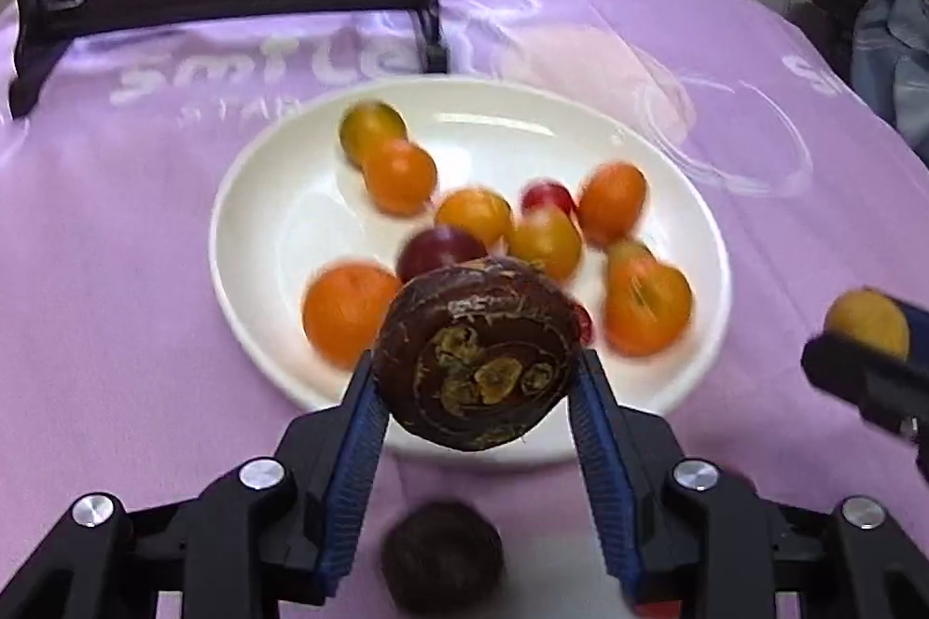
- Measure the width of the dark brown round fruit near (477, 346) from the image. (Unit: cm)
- 3.9 cm.
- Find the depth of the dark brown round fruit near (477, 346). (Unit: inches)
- 4.0 in.
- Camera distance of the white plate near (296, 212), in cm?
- 29.4 cm.
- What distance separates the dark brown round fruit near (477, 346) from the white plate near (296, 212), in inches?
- 8.5 in.
